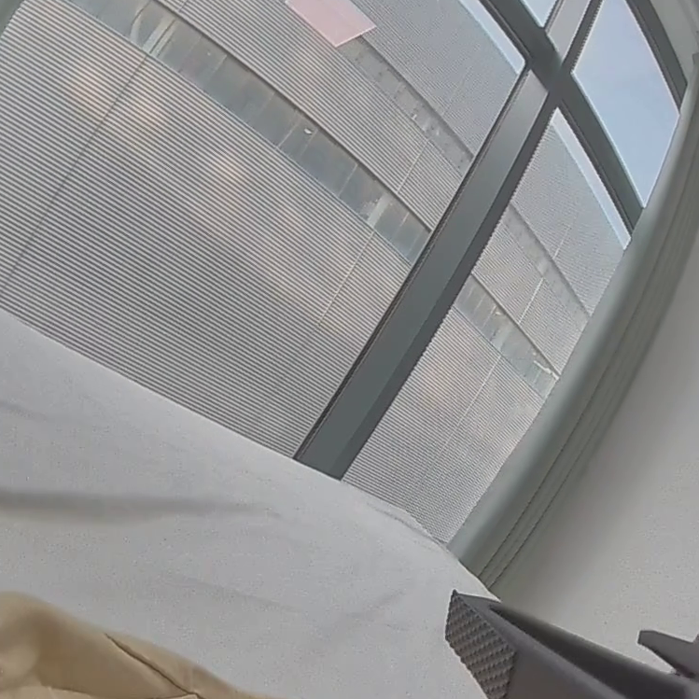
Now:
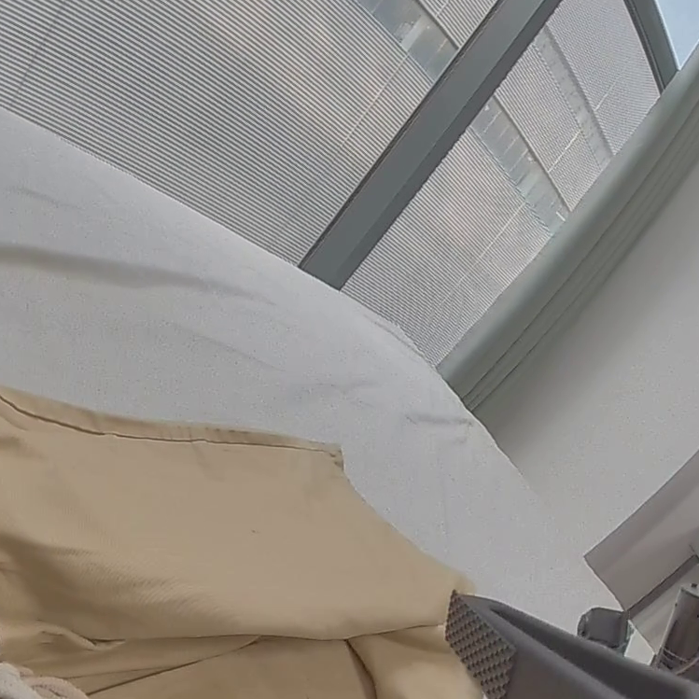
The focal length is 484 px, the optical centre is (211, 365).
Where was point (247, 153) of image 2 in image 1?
[235, 345]
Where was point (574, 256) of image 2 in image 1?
[573, 409]
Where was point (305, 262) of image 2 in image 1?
[303, 452]
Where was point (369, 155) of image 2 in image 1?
[358, 337]
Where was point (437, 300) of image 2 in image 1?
[440, 476]
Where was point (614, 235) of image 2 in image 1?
[608, 380]
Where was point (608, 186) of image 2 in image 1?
[596, 333]
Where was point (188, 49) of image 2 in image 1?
[172, 242]
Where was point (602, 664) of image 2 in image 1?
on the gripper
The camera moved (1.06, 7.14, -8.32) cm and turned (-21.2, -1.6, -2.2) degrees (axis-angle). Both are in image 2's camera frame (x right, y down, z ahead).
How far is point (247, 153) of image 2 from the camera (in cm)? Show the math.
Same point in image 1: (235, 345)
Lens distortion: too large to triangulate
Depth ≈ 129.7 cm
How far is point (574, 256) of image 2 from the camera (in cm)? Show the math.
Same point in image 1: (573, 409)
Lens distortion: too large to triangulate
Depth ≈ 155.7 cm
